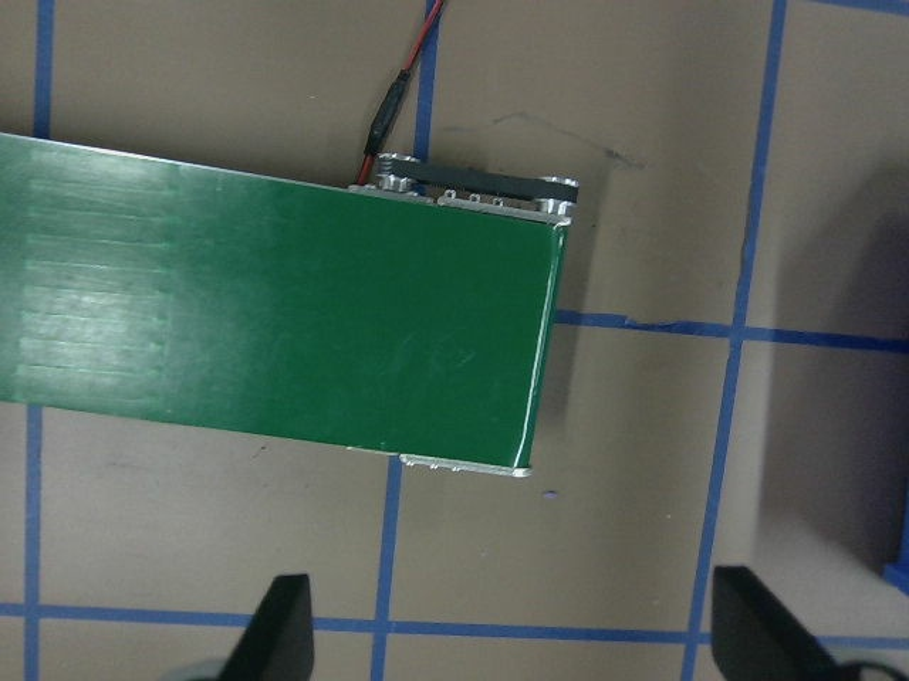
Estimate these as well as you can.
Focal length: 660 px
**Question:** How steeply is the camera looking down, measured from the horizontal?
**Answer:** About 81 degrees.

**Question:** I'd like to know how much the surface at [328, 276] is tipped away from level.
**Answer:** About 1 degree.

